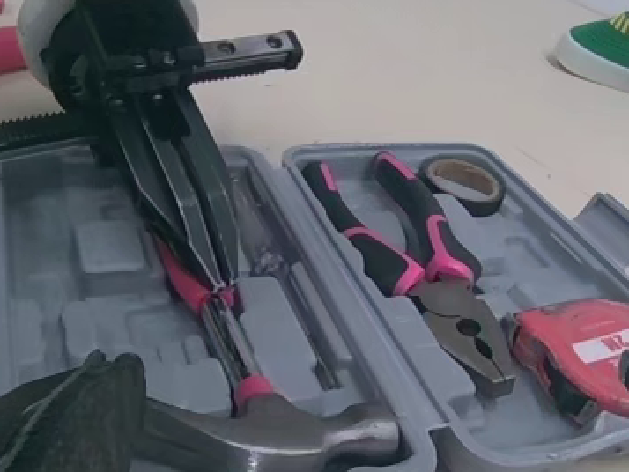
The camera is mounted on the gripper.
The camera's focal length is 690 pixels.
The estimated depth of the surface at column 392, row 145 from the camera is 348 millimetres.
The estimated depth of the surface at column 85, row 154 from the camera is 291 millimetres.
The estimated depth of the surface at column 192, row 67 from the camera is 251 millimetres.
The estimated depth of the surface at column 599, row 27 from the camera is 600 millimetres.
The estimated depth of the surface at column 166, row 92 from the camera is 256 millimetres.
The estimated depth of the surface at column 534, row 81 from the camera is 555 millimetres.
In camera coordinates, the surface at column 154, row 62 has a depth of 243 millimetres.
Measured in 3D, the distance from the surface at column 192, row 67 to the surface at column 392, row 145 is 127 millimetres.
